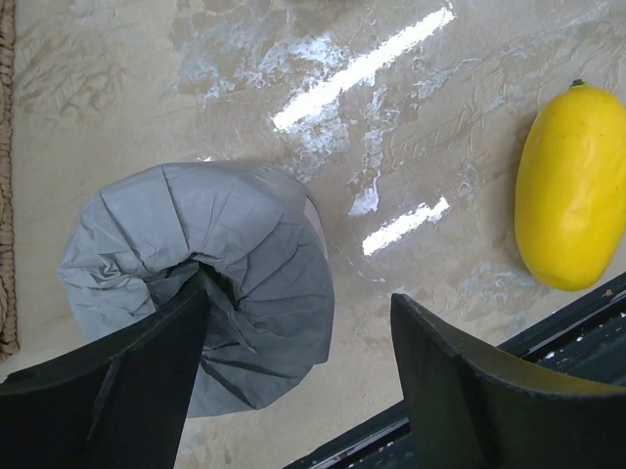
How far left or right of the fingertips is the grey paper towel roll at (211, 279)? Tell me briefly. Close to 3.4 centimetres left.
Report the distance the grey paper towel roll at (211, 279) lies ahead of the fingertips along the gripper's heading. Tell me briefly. 0.8 centimetres.
